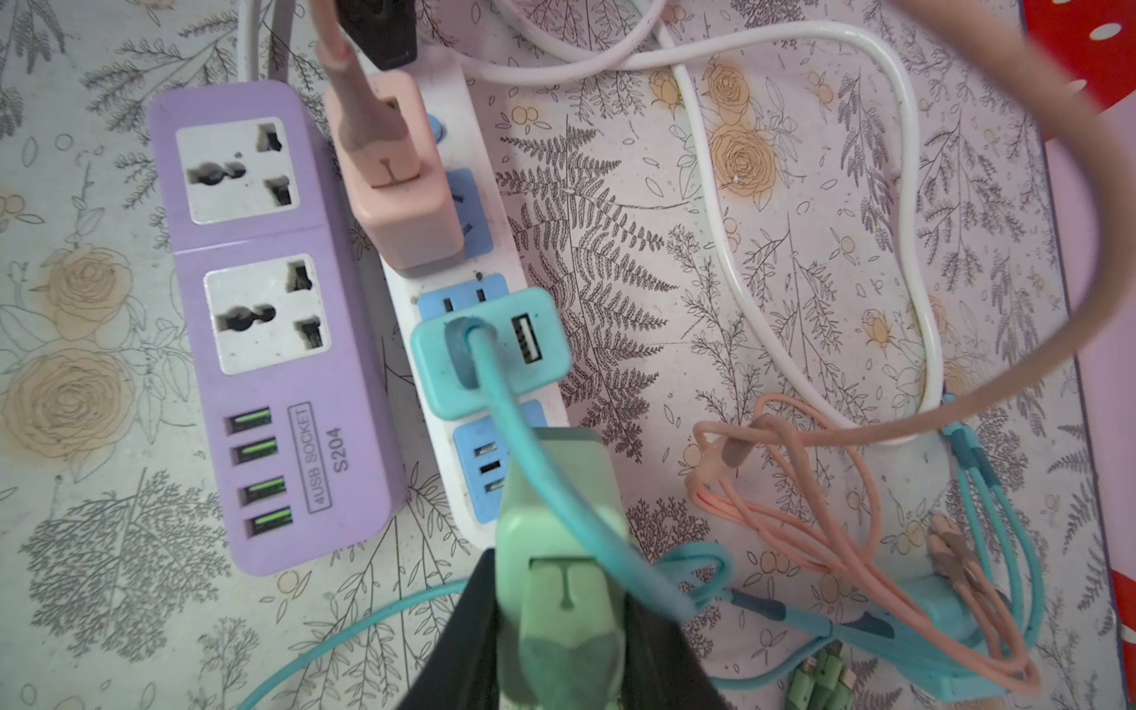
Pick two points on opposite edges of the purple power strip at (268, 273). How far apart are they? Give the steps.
True size ≈ 15.9 cm
Opposite edges: (231, 84), (325, 554)
Size in pixels = √((325 - 231)² + (554 - 84)²) = 479 px
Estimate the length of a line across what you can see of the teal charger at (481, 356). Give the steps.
True size ≈ 3.9 cm
Opposite edges: (420, 376), (564, 331)
Size in pixels = √((564 - 420)² + (376 - 331)²) = 151 px
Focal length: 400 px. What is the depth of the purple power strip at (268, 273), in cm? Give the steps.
Depth = focal length × true size / size in pixels = 400 × 15.9 / 479 = 13.3 cm
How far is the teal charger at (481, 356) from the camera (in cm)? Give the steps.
Depth = focal length × true size / size in pixels = 400 × 3.9 / 151 = 10.3 cm
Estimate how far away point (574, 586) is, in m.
0.073
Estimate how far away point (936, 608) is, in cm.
18.5
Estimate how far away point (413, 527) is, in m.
0.165
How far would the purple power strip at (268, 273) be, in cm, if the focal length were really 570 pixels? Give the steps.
Depth = focal length × true size / size in pixels = 570 × 15.9 / 479 = 18.9 cm
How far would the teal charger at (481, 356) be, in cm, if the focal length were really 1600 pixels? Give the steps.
Depth = focal length × true size / size in pixels = 1600 × 3.9 / 151 = 41.3 cm
